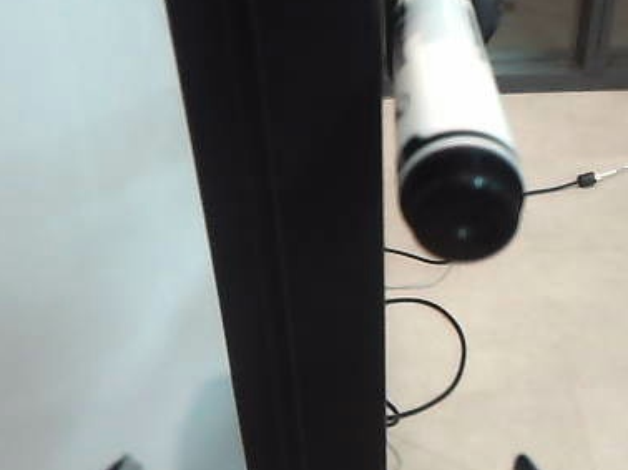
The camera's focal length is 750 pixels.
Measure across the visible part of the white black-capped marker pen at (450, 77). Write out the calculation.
Physical span ≈ 1.5 cm
Endpoints: (390, 83), (493, 74)
Span in the image = √((493 − 390)² + (83 − 74)²) = 103 px
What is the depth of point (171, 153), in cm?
14.6
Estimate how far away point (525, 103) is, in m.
1.85
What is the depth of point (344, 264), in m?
0.14
